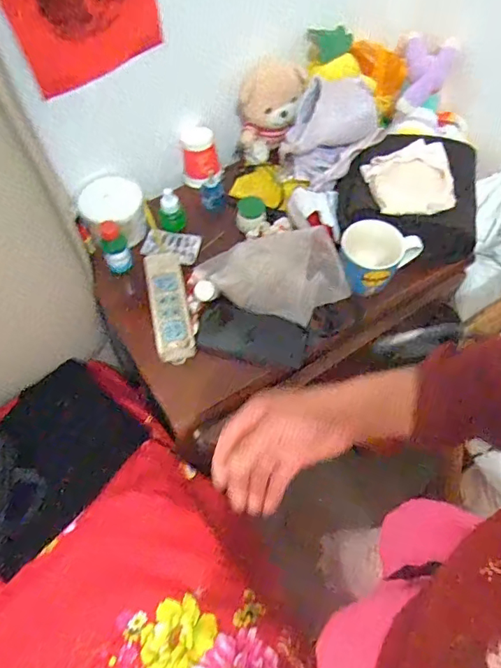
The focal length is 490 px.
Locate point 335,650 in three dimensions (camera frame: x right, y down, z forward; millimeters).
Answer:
(94, 351, 546)

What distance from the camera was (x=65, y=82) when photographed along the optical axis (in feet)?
2.195

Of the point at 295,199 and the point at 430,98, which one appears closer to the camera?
the point at 295,199

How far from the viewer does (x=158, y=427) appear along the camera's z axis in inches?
34.32

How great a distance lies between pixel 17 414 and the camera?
0.828 meters

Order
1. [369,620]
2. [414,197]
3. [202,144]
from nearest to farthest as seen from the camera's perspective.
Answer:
[369,620] → [414,197] → [202,144]

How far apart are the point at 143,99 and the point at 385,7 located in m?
0.459

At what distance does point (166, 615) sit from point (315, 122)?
82.6 cm

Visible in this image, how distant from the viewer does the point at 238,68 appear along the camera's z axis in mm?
805

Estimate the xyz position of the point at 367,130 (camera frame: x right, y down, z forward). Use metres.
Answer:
(0.209, -0.364, 0.882)

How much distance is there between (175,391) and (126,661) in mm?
400

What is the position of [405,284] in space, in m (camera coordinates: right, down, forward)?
(0.260, -0.082, 0.824)

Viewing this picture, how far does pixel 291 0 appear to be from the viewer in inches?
32.53

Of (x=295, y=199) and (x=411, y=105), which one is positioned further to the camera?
(x=411, y=105)

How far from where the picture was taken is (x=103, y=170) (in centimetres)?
77.6

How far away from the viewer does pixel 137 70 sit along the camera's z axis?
2.352 ft

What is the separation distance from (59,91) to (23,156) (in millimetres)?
105

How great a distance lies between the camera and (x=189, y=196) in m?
0.912

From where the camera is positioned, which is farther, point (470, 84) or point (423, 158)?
point (470, 84)

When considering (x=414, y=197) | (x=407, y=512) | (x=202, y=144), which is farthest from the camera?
(x=202, y=144)

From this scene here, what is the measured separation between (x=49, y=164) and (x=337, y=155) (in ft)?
1.540

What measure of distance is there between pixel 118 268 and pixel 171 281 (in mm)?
97

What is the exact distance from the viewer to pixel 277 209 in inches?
34.37
